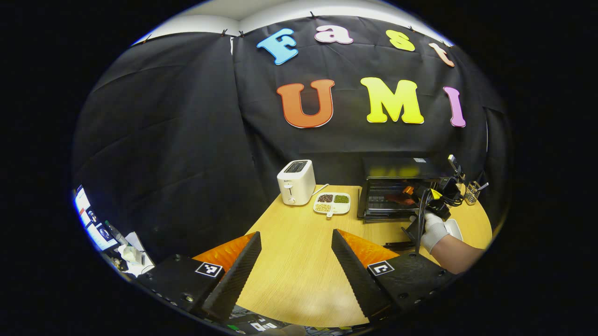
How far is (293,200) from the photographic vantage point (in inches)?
23.83

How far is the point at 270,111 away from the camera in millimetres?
705

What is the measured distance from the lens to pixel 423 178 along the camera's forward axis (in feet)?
1.132

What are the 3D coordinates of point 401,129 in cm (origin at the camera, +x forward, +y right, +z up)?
(60.8, 53.1, 24.2)

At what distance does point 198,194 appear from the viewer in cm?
64.1

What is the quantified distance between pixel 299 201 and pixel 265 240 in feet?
0.764

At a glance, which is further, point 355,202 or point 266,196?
point 266,196

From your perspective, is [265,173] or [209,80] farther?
[265,173]

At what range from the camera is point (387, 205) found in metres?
0.468

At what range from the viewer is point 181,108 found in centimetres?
47.8

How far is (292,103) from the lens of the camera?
27.19 inches

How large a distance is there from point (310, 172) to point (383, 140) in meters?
0.423

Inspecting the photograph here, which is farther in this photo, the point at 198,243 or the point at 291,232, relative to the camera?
the point at 198,243

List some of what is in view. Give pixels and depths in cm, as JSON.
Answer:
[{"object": "light wooden worktop", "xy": [299, 242], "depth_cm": 43.3}]

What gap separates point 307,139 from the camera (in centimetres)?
75.7

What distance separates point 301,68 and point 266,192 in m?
0.876

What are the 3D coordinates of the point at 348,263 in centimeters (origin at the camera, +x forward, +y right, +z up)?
(9.1, 4.0, -8.2)

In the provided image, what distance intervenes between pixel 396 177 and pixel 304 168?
0.367m
